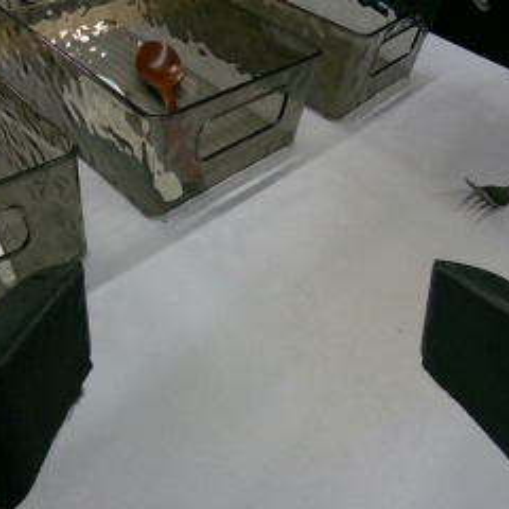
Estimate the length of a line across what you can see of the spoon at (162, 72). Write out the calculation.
Physical span ≈ 3.3 cm
Opposite edges: (149, 84), (179, 60)
Span in pixels = √((179 - 149)² + (84 - 60)²) = 38 px
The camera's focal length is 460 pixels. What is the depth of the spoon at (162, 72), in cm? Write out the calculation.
Depth = focal length × physical span / span in pixels = 460 × 3.3 / 38 = 39.9 cm
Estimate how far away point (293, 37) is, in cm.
33.1
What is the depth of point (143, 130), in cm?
25.2
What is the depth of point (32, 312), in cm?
7.6
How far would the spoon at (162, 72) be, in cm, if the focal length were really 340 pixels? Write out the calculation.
Depth = focal length × physical span / span in pixels = 340 × 3.3 / 38 = 29.5 cm
